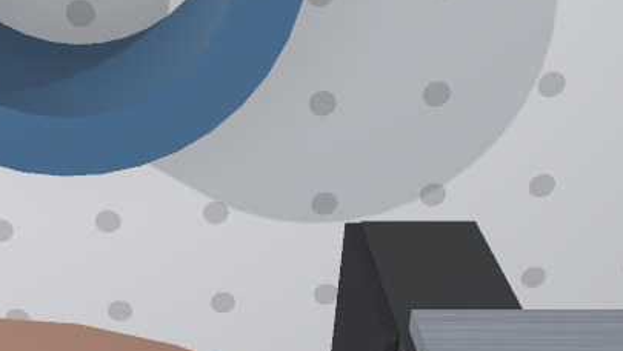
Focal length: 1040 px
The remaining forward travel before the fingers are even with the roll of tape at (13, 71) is 13.7cm.
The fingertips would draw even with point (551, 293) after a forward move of 16.3cm.
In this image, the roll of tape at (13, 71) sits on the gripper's left.
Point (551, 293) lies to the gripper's right.
